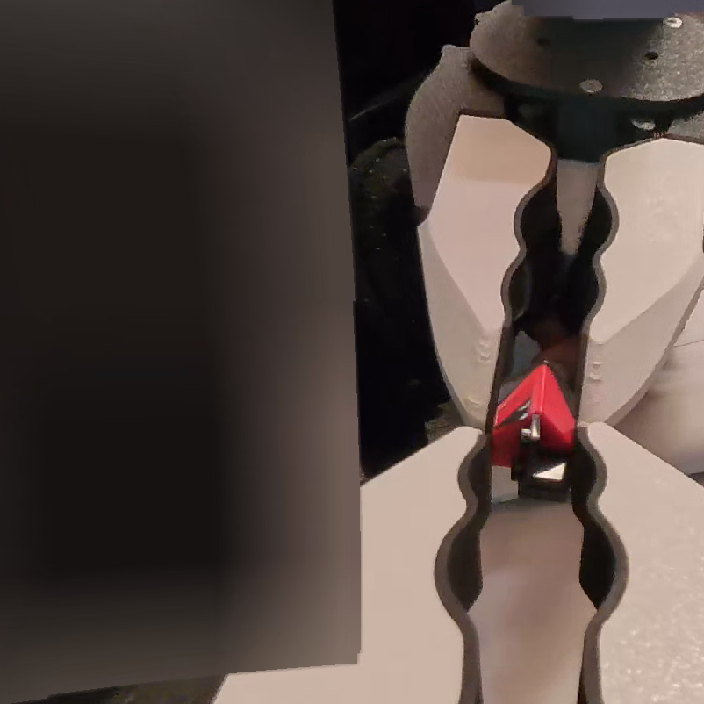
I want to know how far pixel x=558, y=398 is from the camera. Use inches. Maybe 5.3 inches.
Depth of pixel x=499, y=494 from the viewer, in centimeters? Pixel x=499, y=494 sits about 23.0 centimeters away.
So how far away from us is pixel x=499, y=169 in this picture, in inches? I'd say 7.3 inches.
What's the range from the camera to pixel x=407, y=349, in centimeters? 29.6 centimeters.
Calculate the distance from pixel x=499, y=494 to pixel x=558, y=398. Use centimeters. roughly 10.4 centimeters
